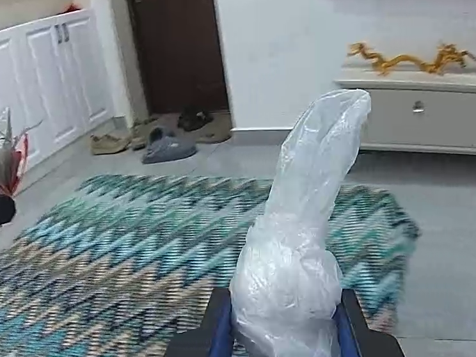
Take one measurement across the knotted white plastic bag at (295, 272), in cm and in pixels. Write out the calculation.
True span ~ 3.2 cm
Edge pixels: (235, 269), (342, 275)
Span in pixels = sqrt((342 - 235)**2 + (275 - 269)**2) = 107 px
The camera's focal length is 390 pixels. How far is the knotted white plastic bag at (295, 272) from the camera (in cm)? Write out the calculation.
Depth = focal length * true span / span in pixels = 390 * 3.2 / 107 = 11.7 cm
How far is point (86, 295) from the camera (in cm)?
43.2
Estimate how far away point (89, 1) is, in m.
2.282
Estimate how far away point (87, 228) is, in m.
0.574
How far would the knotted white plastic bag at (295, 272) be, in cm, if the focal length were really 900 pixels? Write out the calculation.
Depth = focal length * true span / span in pixels = 900 * 3.2 / 107 = 26.9 cm
